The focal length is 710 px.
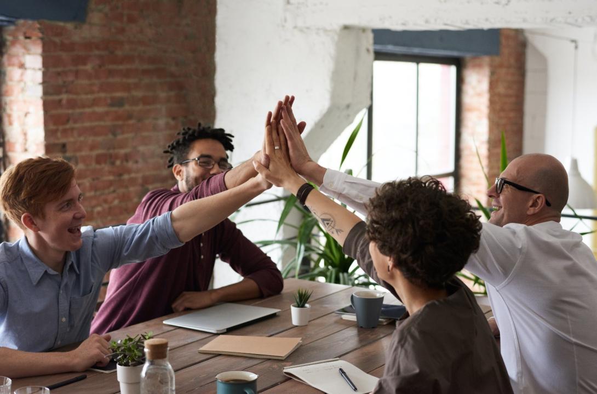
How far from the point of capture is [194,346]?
6.73 ft

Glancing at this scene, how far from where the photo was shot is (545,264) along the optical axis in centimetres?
183

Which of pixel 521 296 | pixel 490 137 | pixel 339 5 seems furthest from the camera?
pixel 490 137

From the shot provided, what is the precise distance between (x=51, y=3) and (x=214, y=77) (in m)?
1.02

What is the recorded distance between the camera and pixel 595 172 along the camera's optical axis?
21.8ft

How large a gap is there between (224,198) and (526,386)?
1061mm

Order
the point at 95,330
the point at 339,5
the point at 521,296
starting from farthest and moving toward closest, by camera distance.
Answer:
the point at 339,5 → the point at 95,330 → the point at 521,296

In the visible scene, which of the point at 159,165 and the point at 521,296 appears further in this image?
the point at 159,165

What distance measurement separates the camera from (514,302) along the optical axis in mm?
1883

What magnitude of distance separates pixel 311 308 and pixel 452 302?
1.10 meters

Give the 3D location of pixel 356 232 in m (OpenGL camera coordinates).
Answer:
(0.16, -0.09, -1.93)

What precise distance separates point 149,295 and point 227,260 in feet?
1.31

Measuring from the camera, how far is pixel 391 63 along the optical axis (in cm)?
590

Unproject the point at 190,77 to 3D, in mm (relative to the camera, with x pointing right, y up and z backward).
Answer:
(-636, 702, -4180)

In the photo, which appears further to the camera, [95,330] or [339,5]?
[339,5]

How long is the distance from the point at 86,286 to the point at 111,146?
1750mm

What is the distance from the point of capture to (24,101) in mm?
3473

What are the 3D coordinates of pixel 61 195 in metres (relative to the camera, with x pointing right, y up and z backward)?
(-0.69, 0.00, -2.06)

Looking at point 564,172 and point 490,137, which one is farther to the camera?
point 490,137

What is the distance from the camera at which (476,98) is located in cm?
679

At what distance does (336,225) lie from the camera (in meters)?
1.96

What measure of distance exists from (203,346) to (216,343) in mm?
39

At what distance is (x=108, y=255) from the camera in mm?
2244
